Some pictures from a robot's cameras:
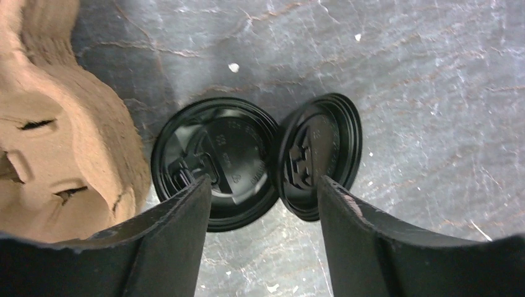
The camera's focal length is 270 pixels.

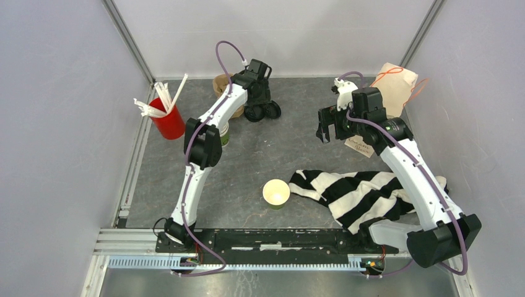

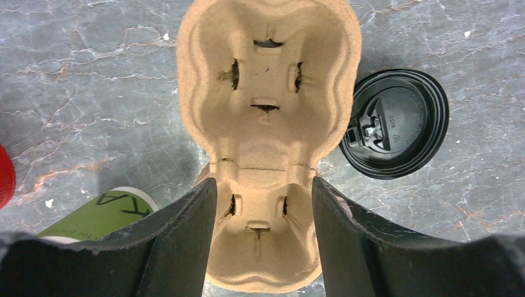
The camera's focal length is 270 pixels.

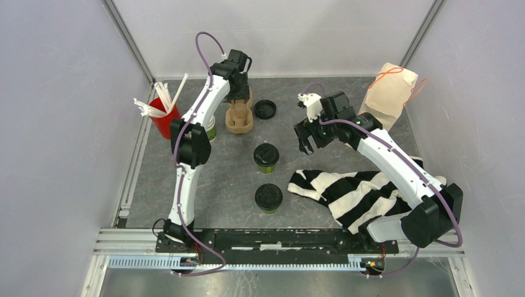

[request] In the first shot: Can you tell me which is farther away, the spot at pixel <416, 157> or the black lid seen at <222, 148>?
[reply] the spot at pixel <416, 157>
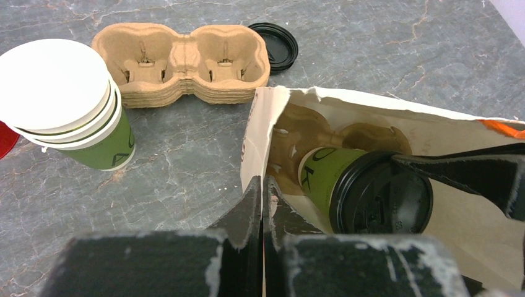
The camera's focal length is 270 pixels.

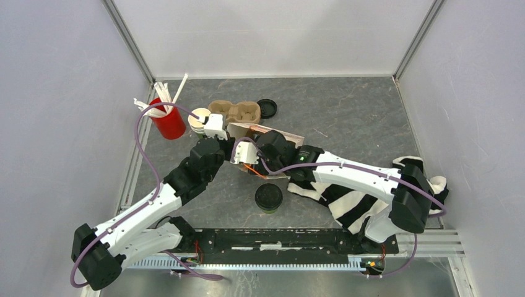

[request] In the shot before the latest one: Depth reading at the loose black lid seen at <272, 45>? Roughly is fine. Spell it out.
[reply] forty-four centimetres
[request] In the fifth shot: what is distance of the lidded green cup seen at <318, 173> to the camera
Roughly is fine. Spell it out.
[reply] twenty-five centimetres
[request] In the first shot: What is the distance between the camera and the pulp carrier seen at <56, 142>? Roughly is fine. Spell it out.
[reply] sixteen centimetres
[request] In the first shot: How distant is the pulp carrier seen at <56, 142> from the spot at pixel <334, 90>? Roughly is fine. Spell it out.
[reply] nineteen centimetres
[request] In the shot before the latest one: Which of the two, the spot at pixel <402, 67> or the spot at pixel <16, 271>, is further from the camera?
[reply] the spot at pixel <402, 67>
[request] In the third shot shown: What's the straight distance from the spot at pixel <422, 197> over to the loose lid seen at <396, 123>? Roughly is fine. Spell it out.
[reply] ten centimetres
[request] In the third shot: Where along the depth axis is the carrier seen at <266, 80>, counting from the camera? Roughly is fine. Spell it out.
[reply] seventeen centimetres
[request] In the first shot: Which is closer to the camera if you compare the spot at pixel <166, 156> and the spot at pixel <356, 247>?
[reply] the spot at pixel <356, 247>
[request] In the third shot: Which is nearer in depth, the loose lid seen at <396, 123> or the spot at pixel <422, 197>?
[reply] the loose lid seen at <396, 123>
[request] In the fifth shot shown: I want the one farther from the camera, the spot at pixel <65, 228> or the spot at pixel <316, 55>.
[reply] the spot at pixel <316, 55>
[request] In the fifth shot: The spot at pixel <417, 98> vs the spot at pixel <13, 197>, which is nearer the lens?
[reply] the spot at pixel <13, 197>
